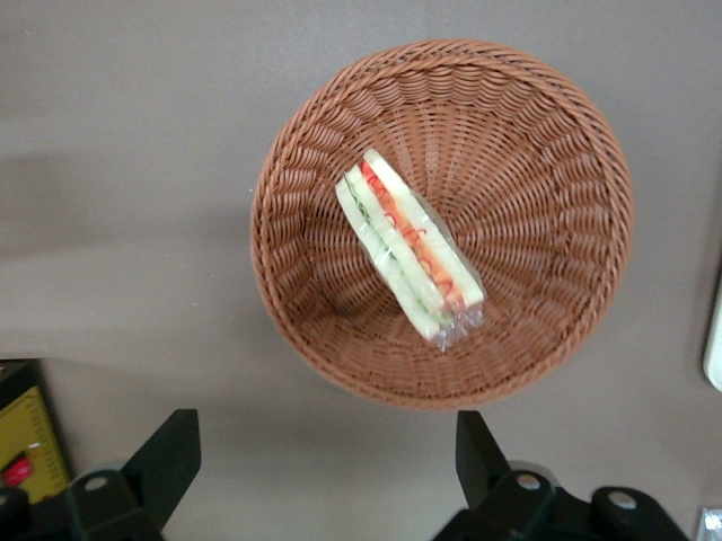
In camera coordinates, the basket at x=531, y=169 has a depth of 356 millimetres.
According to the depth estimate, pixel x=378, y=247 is 310 millimetres from the camera.
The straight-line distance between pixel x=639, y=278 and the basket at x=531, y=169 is 153 millimetres.
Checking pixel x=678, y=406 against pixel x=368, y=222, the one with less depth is pixel x=368, y=222.
